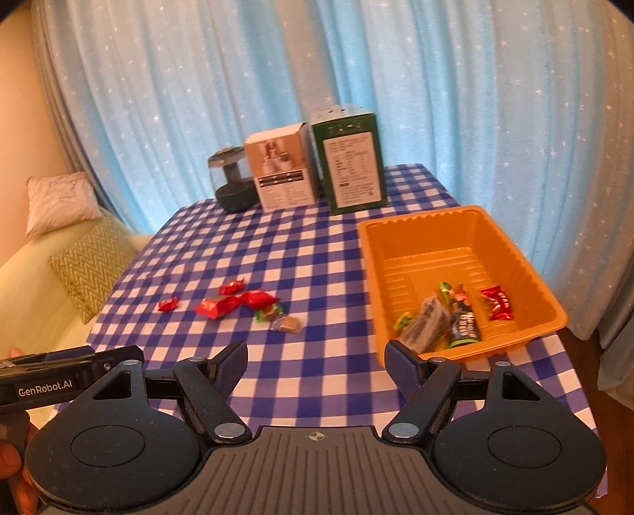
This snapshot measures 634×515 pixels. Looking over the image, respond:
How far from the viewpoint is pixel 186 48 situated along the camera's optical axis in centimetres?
73.1

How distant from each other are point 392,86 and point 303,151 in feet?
1.107

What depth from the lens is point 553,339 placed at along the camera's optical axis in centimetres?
28.0

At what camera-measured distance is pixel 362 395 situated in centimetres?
30.6

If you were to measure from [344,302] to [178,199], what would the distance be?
42.14 inches

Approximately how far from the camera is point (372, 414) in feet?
0.936

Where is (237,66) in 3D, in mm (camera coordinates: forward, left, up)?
(750, 246, 658)

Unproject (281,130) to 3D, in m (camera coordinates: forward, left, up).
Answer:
(0.633, 0.080, 0.336)

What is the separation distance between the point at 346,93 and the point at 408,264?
61.9 centimetres

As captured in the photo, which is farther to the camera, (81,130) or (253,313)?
(81,130)

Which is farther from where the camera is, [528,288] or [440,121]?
[440,121]

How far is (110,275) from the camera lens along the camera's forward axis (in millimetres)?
1139

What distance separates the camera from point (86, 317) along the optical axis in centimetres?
108.5

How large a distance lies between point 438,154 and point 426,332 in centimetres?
70.5

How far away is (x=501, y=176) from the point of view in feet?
2.460

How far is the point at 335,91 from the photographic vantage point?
0.715 metres

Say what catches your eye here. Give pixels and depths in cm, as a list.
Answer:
- orange tray (543, 293): 26.7 cm

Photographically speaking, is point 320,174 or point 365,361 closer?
point 365,361
